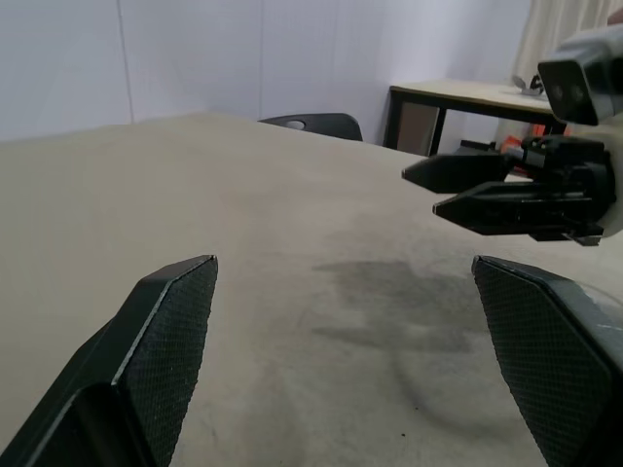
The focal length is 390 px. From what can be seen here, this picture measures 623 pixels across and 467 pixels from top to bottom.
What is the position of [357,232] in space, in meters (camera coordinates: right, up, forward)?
(0.043, 0.003, 0.359)

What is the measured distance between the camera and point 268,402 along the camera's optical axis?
0.187 meters

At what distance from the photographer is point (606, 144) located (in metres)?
0.206

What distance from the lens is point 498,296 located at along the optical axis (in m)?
0.092

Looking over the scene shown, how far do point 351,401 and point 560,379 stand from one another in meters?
0.139

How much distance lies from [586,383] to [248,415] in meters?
0.152

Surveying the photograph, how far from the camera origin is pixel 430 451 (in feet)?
0.564

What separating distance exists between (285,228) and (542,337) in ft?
0.950

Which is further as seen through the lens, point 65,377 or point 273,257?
point 273,257

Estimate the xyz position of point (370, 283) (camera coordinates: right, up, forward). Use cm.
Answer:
(4.3, -3.6, 28.5)

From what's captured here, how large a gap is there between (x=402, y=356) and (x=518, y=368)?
147mm

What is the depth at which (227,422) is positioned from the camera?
6.88 inches

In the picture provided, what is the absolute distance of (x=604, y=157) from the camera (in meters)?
0.206

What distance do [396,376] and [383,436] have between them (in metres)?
0.039

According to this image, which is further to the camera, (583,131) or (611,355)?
(583,131)

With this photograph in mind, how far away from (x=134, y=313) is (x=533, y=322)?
0.253ft

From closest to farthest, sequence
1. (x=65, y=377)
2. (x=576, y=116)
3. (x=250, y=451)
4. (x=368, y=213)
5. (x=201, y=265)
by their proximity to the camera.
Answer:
(x=65, y=377) < (x=201, y=265) < (x=250, y=451) < (x=576, y=116) < (x=368, y=213)

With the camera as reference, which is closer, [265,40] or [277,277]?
[277,277]

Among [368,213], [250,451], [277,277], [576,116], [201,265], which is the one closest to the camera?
[201,265]

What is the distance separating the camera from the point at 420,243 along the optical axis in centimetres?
35.1

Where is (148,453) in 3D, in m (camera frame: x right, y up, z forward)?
(-0.028, -0.037, 0.064)

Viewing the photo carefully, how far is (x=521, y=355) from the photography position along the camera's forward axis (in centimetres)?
8.1

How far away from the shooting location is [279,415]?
181 mm
